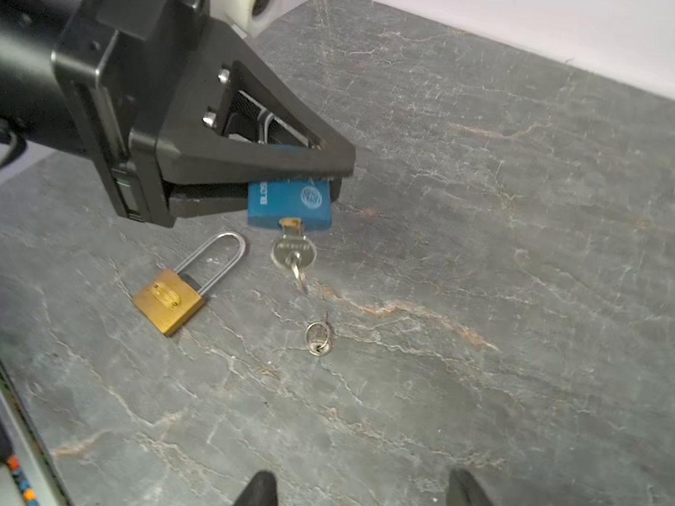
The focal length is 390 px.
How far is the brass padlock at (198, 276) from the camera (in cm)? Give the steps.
Actual size ≈ 11.7 cm
Edge pixels: (149, 318), (244, 237)
Size in pixels = √((244 − 149)² + (318 − 237)²) = 125 px
Depth = focal length × actual size / size in pixels = 390 × 11.7 / 125 = 36.5 cm
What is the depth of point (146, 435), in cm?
31.5
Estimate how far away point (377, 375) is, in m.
0.33
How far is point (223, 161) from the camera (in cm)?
15.4
